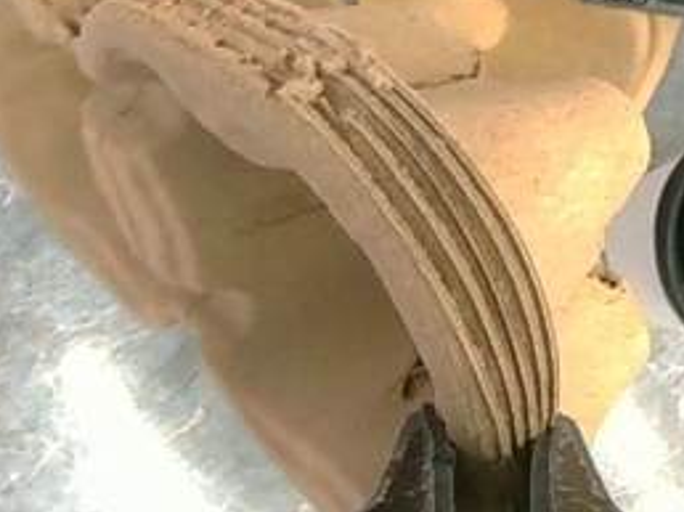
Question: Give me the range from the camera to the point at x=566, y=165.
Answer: 14.7 centimeters

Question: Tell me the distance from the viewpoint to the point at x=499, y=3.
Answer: 26.6 centimeters

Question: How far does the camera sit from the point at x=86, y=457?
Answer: 43.5 centimeters

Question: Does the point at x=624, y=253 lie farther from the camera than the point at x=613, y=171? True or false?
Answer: True

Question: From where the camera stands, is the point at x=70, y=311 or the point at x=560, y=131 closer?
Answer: The point at x=560, y=131

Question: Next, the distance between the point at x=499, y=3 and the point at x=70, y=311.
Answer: 24.1 centimeters

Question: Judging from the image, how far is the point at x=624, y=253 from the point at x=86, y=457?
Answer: 23.1 centimeters

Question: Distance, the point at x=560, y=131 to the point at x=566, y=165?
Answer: 0.5 centimeters

